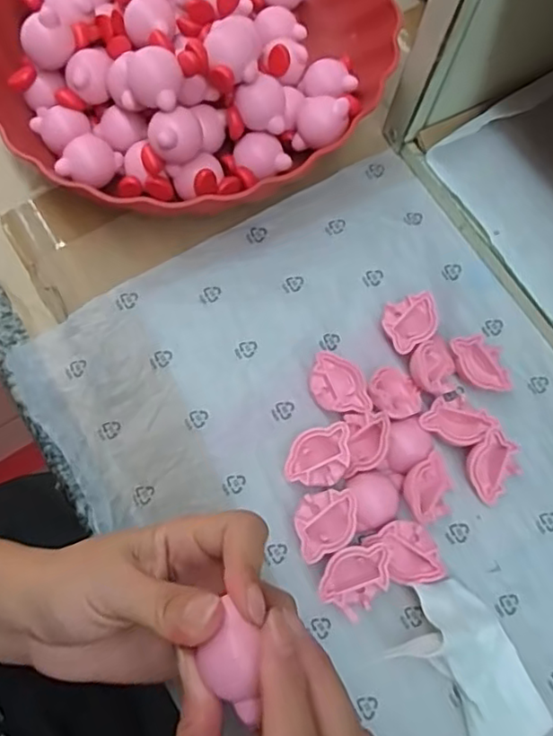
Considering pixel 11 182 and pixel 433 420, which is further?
pixel 11 182

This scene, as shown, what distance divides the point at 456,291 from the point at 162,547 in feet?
0.717

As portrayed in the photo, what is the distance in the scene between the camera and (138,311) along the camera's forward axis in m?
0.338

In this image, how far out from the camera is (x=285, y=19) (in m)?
0.390

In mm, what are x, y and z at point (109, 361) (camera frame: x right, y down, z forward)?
(-89, -4, 329)

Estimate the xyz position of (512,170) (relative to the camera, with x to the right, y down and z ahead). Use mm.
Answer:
(135, -115, 366)

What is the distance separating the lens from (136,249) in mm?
352

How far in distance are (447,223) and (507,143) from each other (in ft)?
0.186

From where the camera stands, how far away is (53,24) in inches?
13.07

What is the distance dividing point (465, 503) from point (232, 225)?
0.197 m

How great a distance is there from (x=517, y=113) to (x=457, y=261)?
95 millimetres

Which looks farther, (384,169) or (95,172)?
(384,169)

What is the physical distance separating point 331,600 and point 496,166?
0.838 feet

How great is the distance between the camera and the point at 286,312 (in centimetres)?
34.4

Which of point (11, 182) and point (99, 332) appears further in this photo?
point (11, 182)

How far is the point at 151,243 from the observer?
35.3 cm

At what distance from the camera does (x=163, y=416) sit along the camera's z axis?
322 millimetres

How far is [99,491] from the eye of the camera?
316 millimetres

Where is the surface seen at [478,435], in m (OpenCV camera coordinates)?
(0.100, 0.033, 0.318)

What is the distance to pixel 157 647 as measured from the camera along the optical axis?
0.256 m

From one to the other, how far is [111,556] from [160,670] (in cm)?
5.6
